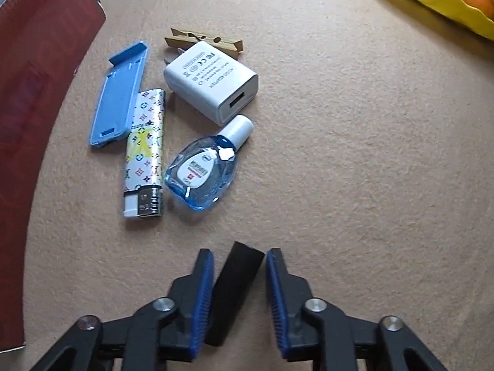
[request] Looking at this photo, is the wooden clip or the white charger farther from where the picture was taken?
[reply] wooden clip
[request] I need the width of the small blue bottle. [millimetres]
[reply] 27
[request] Sanity check: how long is the small blue bottle really, in millimetres?
[reply] 55
[request] Along the viewing direction, how far away is the small blue bottle, in millimetres?
[reply] 123
